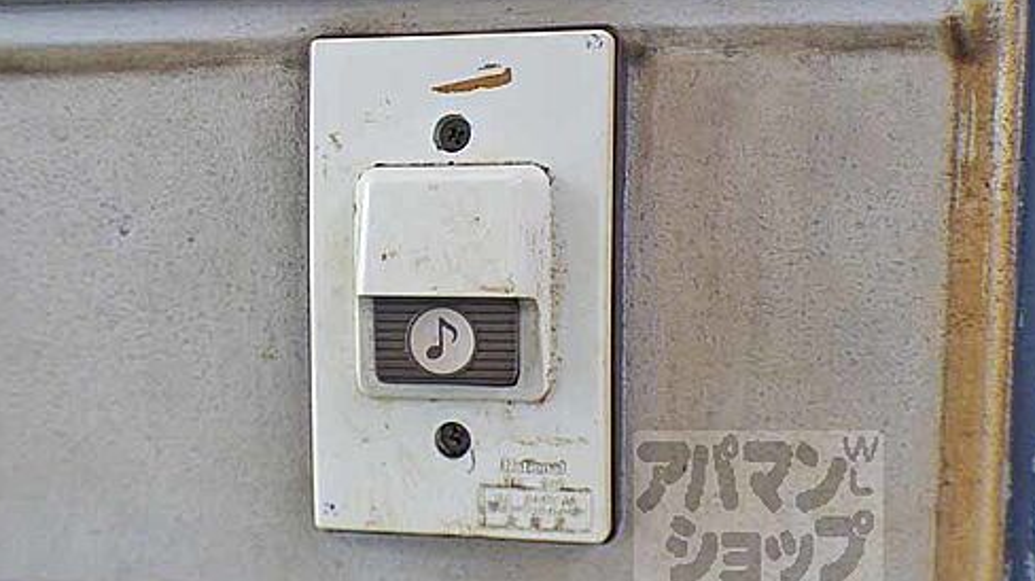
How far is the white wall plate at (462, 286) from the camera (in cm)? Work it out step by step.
Endpoints: (462, 34), (462, 537)
Physical span ≈ 11.7 cm
Span in the image = 537 - 34 = 503 px
Focal length ≈ 730 px
Distance from the camera = focal length × physical span / span in the image = 730 × 11.7 / 503 = 17.0 cm
